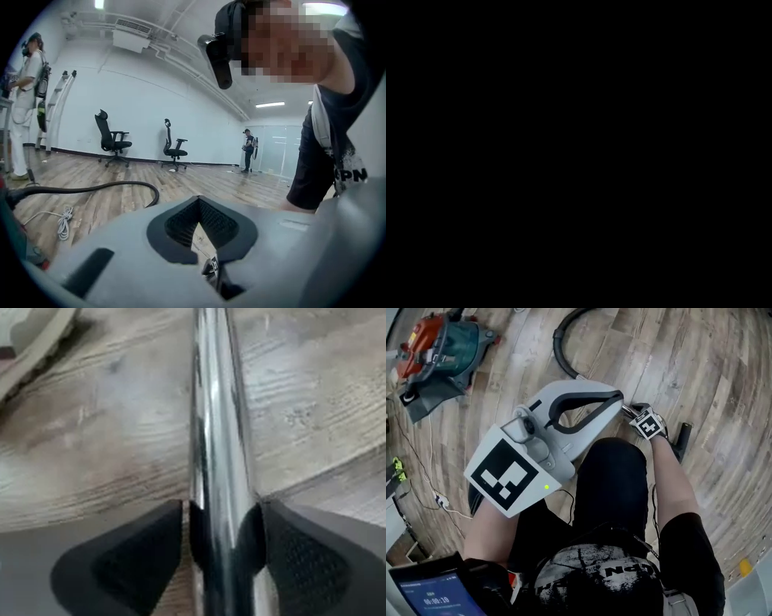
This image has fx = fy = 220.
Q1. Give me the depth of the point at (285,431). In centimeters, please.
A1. 12.8 centimetres.

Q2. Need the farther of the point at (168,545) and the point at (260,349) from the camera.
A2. The point at (260,349).

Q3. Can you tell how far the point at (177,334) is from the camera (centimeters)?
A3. 18.4 centimetres.

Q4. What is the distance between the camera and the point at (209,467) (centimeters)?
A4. 11.4 centimetres.

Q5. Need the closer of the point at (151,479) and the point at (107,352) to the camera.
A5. The point at (151,479).

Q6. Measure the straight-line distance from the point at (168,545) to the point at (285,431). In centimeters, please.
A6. 9.1 centimetres.

